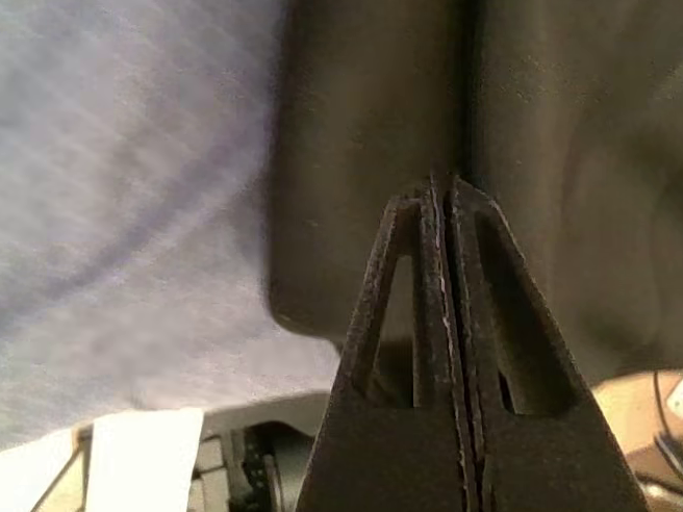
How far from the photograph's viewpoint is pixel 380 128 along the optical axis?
161 mm

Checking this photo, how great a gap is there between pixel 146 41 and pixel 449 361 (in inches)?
4.37

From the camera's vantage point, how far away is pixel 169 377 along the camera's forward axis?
214 millimetres

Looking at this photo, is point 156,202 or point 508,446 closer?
point 508,446

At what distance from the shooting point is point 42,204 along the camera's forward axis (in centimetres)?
16.7

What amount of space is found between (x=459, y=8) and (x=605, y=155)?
77 millimetres

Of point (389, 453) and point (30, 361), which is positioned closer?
point (389, 453)

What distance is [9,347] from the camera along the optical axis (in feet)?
0.61

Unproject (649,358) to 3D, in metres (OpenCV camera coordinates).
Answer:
(0.117, 0.039, 0.252)

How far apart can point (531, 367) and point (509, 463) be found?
1.7cm

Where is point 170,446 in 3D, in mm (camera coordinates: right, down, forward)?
(-151, 169, 617)

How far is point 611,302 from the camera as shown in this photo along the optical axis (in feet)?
0.74

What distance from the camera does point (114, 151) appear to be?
0.544ft

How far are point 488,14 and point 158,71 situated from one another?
7.8 centimetres

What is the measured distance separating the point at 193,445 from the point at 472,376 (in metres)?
0.58

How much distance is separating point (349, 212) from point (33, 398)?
10.8 cm

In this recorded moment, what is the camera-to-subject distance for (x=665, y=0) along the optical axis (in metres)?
0.17

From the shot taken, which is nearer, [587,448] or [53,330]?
[587,448]

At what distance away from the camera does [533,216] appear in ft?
0.57

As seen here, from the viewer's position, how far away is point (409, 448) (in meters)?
0.08

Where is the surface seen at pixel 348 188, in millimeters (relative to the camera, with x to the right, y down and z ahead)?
(2, -16, 165)
